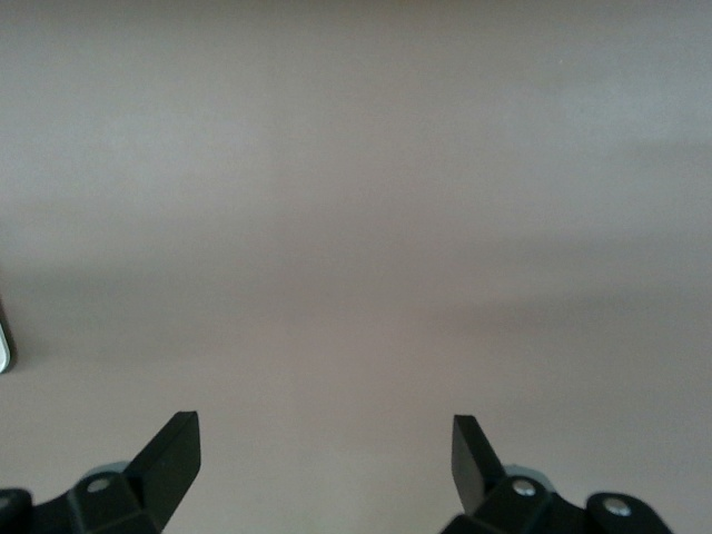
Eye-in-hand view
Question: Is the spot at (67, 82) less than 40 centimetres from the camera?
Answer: nope

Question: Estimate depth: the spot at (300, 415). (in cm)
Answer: Roughly 61 centimetres from the viewpoint.

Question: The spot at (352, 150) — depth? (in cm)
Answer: Around 53 centimetres.

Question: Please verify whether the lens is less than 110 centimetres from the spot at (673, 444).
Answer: yep

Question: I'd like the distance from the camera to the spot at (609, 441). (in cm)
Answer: The depth is 61 centimetres.

